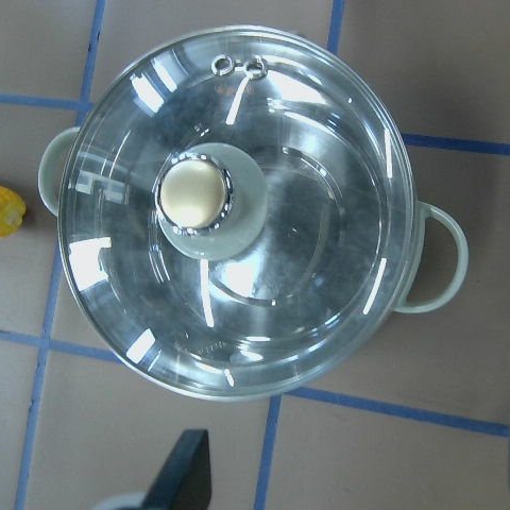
Which direction, right or left, do you sweep the lid at x=237, y=204 to get it closer to the gripper, as the camera sees it?
1: left
2: right
-> 2
Which direction, left or right from the camera's perspective, does the corn at x=1, y=207 travel if someone pushes it directly toward the lid at x=237, y=204?
1: left
2: right
-> 2
